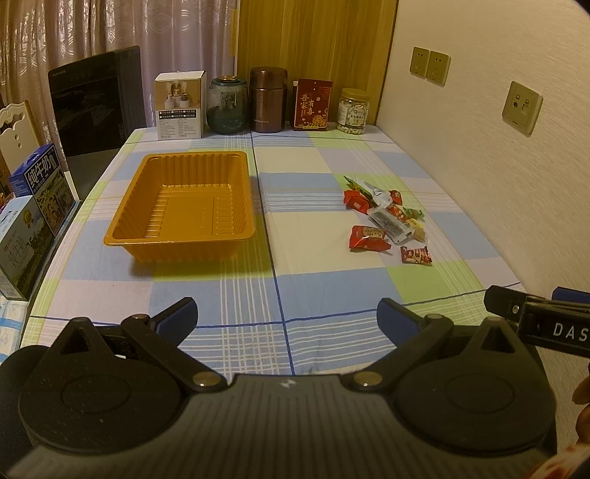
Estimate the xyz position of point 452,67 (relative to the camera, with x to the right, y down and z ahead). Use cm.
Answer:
(42.0, -41.8, 51.0)

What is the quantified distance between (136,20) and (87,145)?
955 mm

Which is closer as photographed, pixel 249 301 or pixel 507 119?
pixel 249 301

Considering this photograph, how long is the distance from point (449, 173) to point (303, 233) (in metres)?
0.441

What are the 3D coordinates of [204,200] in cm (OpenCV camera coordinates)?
(-15.7, -6.3, 51.1)

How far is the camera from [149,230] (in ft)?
1.426

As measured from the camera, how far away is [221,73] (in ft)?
4.658

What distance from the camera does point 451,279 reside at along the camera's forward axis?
1.317 feet

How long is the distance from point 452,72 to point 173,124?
76.5 centimetres

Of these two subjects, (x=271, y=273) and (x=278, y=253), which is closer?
(x=271, y=273)

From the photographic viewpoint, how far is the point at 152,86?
1371 mm

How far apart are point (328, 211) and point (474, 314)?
32.3 cm

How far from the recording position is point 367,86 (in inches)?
32.93

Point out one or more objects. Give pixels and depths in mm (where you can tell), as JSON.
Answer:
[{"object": "brown canister", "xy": [267, 100], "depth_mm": 729}, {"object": "table", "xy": [332, 295], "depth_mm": 370}, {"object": "red box", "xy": [312, 105], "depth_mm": 768}, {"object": "white box", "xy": [180, 105], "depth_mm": 656}, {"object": "dark glass jar", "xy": [227, 105]}, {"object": "orange tray", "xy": [184, 240], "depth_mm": 335}]

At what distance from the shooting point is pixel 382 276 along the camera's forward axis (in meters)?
0.402

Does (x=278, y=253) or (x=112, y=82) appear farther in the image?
(x=112, y=82)

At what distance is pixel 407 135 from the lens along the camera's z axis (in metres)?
0.767

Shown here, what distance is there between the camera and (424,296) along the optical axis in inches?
14.70
